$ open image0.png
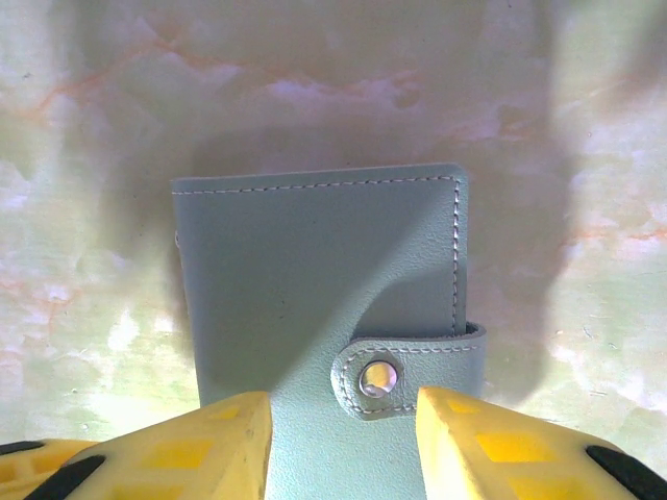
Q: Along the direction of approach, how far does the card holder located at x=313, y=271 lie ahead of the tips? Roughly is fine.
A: The card holder located at x=313, y=271: 0.02 m.
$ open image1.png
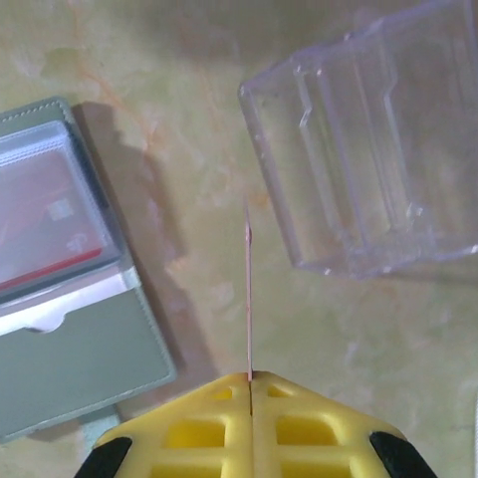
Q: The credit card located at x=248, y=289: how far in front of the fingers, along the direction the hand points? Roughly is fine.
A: 0.12 m along the approach axis.
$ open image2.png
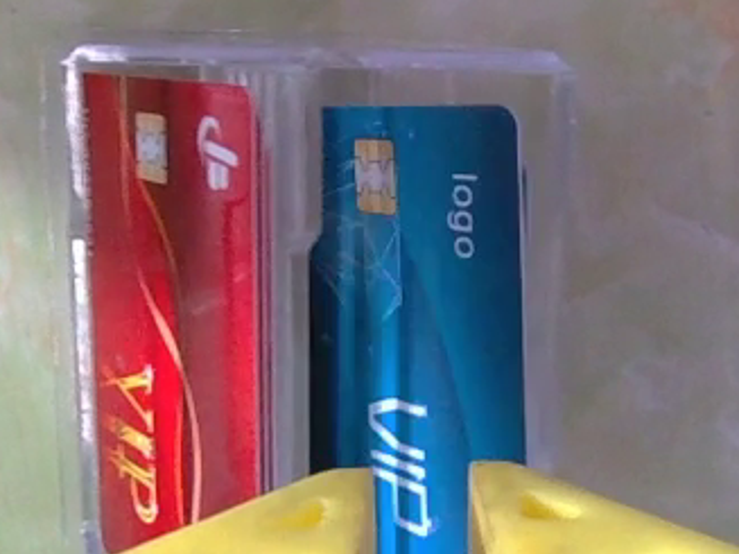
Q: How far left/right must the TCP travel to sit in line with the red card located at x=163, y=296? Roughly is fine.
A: Estimate: 0.04 m to the left.
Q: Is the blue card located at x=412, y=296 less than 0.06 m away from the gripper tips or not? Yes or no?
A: Yes
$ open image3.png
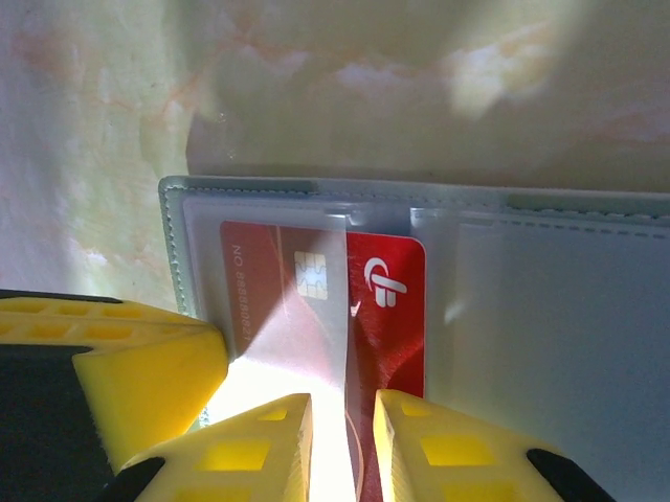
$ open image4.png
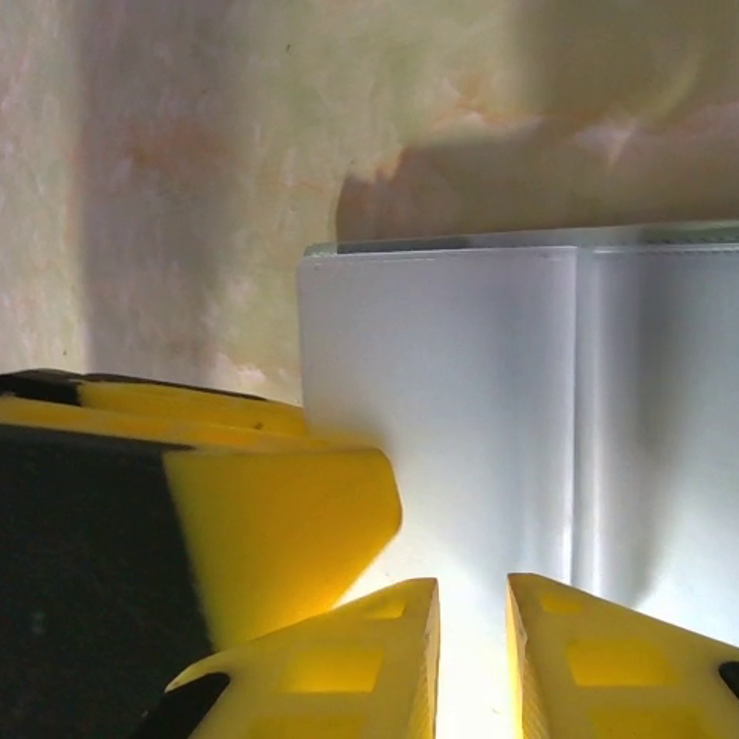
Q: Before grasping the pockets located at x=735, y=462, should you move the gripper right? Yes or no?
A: Yes
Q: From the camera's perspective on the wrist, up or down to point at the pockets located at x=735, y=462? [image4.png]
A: Needs to go up.
